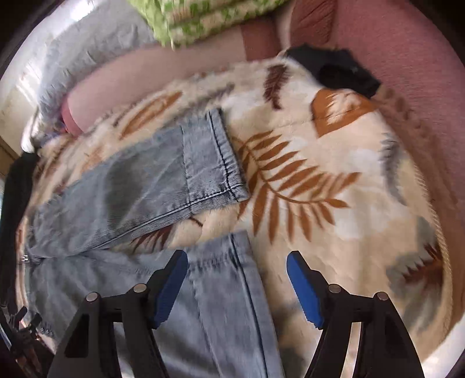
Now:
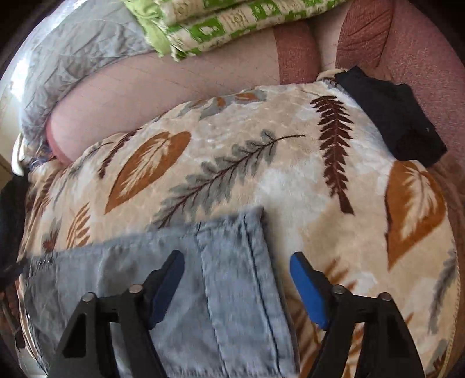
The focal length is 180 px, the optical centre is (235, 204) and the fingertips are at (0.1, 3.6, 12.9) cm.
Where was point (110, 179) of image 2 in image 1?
[123, 125]
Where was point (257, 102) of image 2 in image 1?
[227, 72]
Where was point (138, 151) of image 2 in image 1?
[145, 107]
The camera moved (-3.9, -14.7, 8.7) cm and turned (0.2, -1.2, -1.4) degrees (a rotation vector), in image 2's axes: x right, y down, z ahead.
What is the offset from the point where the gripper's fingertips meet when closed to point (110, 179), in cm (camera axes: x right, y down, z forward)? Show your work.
In image 1: (123, 125)
Lens distortion: too large to triangulate
Depth ≈ 24.4 cm
Right of the camera ≈ -20.8 cm
Down from the camera ≈ -4.2 cm
From the fingertips = (right, down, depth) - fingertips = (-20.8, -4.2, 24.4) - (0.1, 3.6, 12.9) = (-20.9, -7.8, 11.5) cm
If I closed now, would that point be between the fingertips? no
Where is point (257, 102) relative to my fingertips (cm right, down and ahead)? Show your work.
In image 1: (227, 72)
Lens distortion: too large to triangulate
Depth ≈ 25.3 cm
Right of the camera ≈ 3.5 cm
Down from the camera ≈ -16.4 cm
From the fingertips = (right, down, depth) - fingertips = (3.5, -16.4, 25.3) - (0.1, 3.6, 12.9) = (3.4, -20.0, 12.4) cm
If I closed now, would that point be between the fingertips? no
